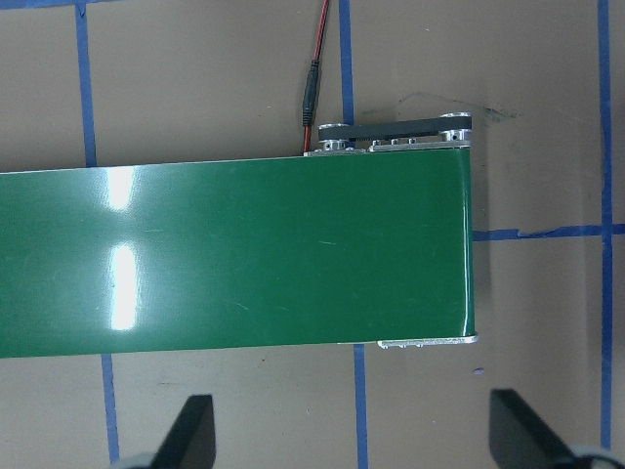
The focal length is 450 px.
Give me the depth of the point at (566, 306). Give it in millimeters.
around 429 mm
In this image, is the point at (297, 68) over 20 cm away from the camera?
yes
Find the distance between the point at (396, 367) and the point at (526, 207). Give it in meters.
around 0.195 m
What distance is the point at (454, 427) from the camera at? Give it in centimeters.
around 43.8 cm
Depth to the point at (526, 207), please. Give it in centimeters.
around 42.3 cm
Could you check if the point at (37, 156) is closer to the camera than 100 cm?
yes
